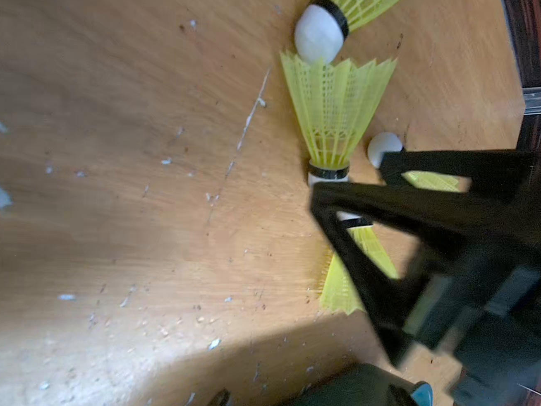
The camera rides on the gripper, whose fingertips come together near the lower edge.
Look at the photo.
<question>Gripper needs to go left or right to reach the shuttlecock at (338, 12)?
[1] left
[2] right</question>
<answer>[2] right</answer>
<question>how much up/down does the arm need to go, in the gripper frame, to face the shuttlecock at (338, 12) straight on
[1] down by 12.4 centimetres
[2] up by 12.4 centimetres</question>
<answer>[2] up by 12.4 centimetres</answer>
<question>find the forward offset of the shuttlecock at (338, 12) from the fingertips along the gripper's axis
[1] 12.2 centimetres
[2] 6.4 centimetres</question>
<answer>[1] 12.2 centimetres</answer>
